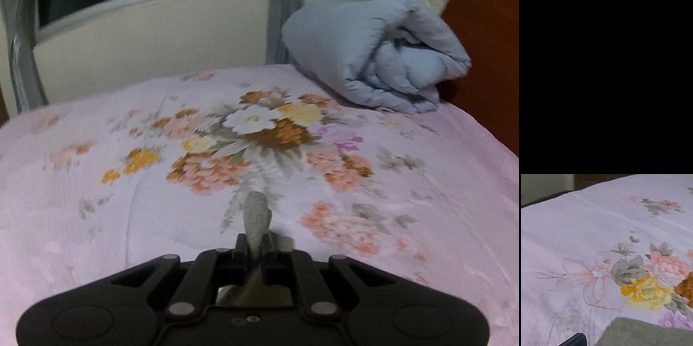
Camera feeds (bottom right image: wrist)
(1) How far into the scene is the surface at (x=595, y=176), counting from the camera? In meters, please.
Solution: 1.951m.
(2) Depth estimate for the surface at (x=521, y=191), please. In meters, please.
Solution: 1.796m.
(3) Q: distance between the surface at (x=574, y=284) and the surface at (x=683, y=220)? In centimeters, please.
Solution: 29.1cm.
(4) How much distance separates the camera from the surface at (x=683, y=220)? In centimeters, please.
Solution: 43.6cm.
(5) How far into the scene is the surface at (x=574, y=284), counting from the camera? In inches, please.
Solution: 10.3in.
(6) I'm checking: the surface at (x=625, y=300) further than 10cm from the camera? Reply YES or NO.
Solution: YES.
